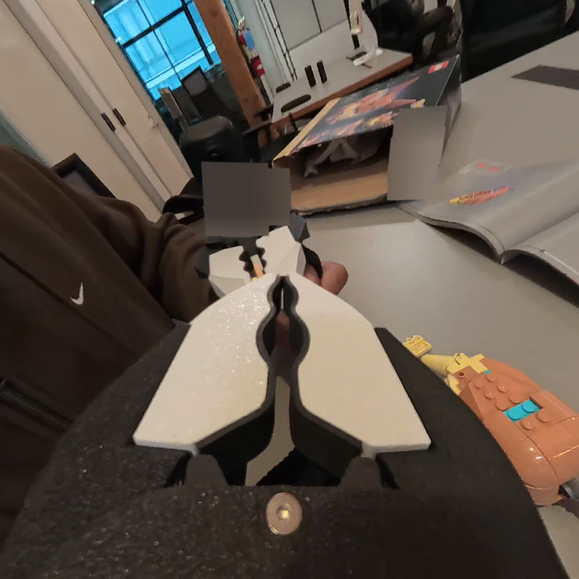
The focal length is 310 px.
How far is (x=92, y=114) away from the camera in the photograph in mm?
2734

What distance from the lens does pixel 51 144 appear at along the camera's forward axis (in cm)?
223.9

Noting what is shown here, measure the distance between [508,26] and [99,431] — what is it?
8.106 ft

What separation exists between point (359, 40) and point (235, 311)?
3.724 m

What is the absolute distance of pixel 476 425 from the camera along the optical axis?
0.069 meters

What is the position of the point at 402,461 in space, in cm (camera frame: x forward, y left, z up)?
(6.2, -2.2, -3.4)

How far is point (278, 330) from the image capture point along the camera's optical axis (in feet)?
0.897

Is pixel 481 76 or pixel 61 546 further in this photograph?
pixel 481 76

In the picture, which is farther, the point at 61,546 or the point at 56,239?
the point at 56,239

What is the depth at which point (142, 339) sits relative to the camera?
0.326 metres

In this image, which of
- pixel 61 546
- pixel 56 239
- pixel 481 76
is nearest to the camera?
pixel 61 546

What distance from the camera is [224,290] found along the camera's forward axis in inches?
7.28

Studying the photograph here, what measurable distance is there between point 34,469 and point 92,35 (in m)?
4.333

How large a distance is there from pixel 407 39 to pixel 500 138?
13.540ft

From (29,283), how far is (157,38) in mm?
5657

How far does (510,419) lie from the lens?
0.158 m

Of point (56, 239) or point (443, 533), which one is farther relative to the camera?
point (56, 239)

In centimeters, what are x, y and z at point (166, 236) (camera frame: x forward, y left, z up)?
(42.1, 16.9, 7.1)

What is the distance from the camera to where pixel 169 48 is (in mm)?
4479

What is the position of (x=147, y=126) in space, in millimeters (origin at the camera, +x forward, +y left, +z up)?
(3536, 1617, 1828)

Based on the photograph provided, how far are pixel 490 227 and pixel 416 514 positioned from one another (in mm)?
314

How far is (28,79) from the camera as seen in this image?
2.234m

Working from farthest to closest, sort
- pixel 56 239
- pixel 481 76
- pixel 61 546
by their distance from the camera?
pixel 481 76, pixel 56 239, pixel 61 546
